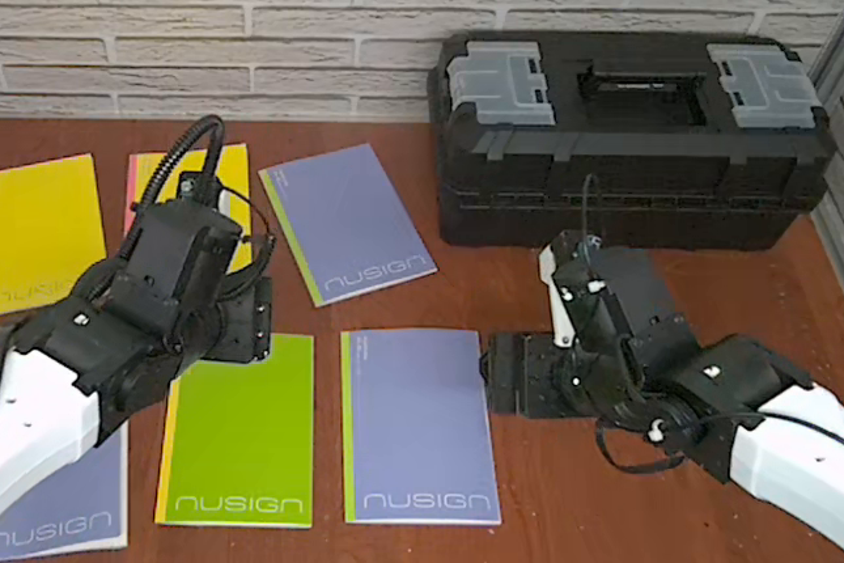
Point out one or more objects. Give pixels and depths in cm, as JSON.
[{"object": "black plastic toolbox", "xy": [678, 140], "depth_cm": 98.1}]
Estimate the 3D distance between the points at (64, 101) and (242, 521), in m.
0.62
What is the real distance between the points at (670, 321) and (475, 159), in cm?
38.2
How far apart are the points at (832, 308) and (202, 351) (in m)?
0.77
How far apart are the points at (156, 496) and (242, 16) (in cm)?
57.2
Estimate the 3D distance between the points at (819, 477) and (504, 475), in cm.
43.9
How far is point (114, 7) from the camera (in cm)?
114.8
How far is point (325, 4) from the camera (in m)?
1.14
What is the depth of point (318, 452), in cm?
93.9
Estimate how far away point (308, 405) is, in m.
0.98
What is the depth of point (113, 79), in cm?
121.9
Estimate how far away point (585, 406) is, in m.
0.70
